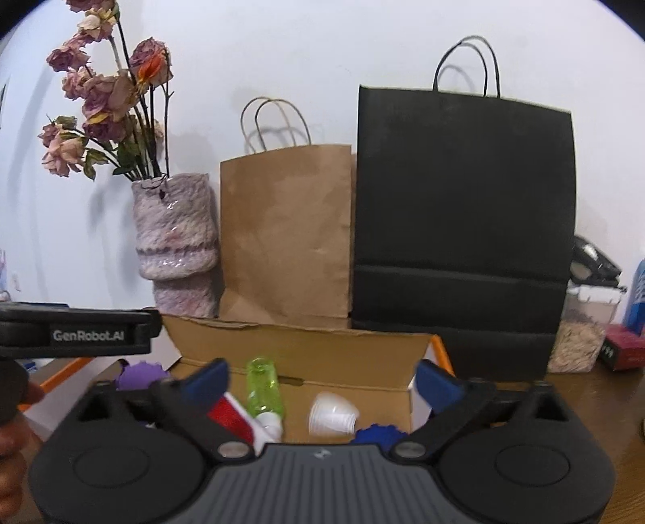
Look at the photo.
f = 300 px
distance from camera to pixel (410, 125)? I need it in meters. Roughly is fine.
0.26

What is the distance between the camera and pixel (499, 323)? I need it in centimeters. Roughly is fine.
29

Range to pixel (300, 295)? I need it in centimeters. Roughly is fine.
38

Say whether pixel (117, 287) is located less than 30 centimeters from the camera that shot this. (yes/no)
No.

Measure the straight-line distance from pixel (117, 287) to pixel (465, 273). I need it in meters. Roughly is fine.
0.71

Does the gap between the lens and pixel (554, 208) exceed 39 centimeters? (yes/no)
No.

